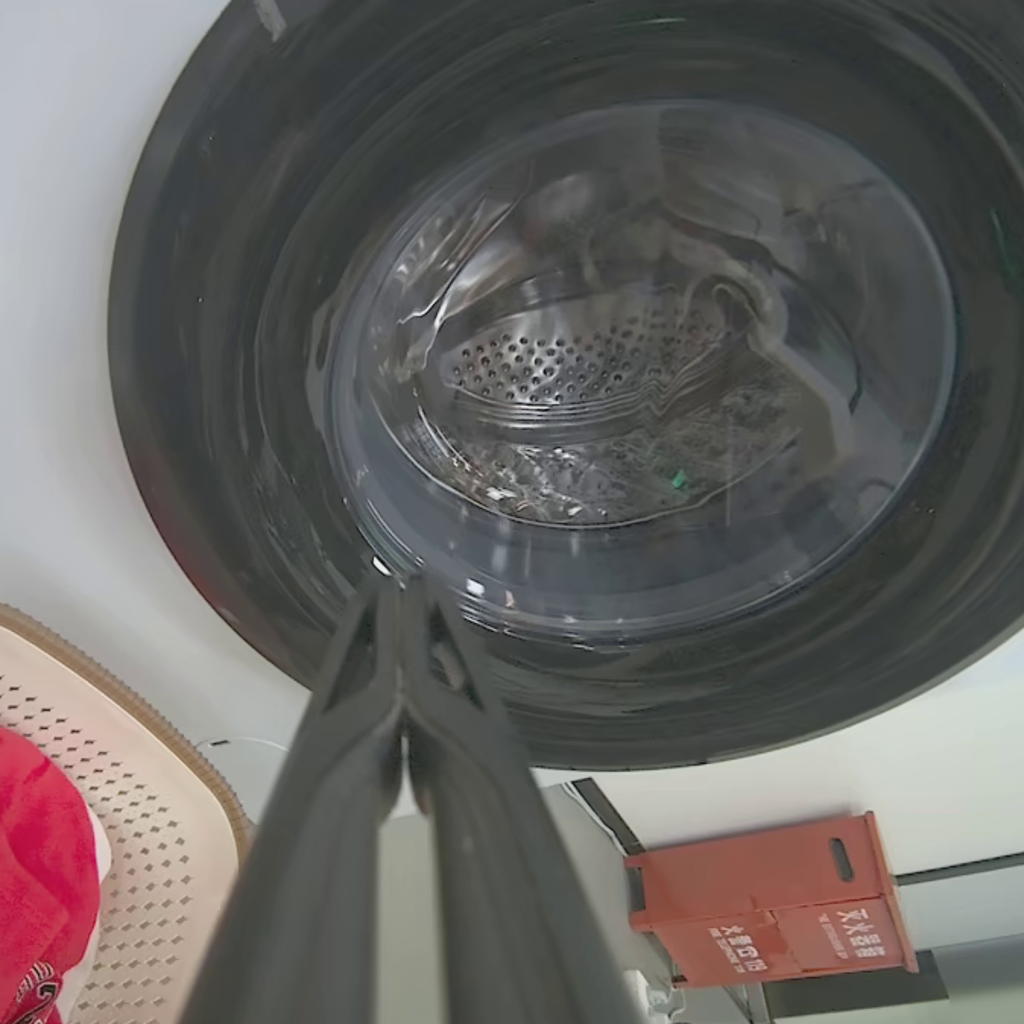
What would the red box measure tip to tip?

Roughly 41.8 cm at its longest.

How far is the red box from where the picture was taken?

It's 119.6 cm away.

